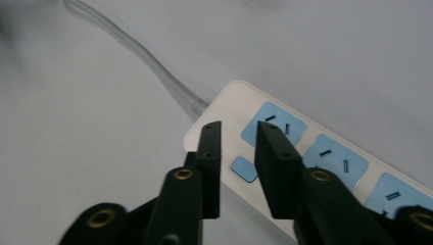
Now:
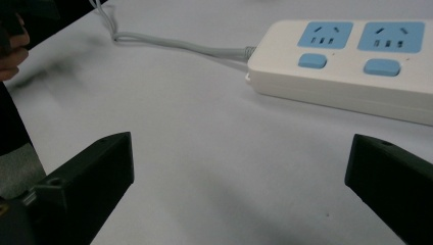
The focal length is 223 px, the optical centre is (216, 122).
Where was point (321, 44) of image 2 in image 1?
hidden
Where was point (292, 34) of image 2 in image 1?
[242, 112]
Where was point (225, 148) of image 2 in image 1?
hidden
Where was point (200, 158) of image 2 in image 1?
hidden
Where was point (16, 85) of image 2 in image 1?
out of view
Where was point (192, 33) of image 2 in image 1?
[154, 27]
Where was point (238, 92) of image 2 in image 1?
[178, 147]
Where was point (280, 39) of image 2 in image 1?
[228, 114]
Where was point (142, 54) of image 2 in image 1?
[93, 40]
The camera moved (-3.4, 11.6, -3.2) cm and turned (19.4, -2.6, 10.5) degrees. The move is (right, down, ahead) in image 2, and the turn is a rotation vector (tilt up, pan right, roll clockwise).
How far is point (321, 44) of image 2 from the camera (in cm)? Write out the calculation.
Same point in image 1: hidden, so can't triangulate
Depth by eye ≈ 16.8 cm
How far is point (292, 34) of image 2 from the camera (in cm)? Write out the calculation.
Same point in image 1: (242, 112)
Lens distortion: small
With the camera's turn undone = (242, 112) rotated by (-19.4, 2.6, -10.5) degrees = (258, 183)
Parallax in y = 183 - 34 = 149 px
Pixels from centre = 183 - 122 = 61 px
Depth = (focal length * move down - pixels from centre * move ahead) / parallax = (223 * 11.6 - 61 * (-3.2)) / 149 = (2586.8 - (-195.2)) / 149 = 2782 / 149 = 18.7 cm
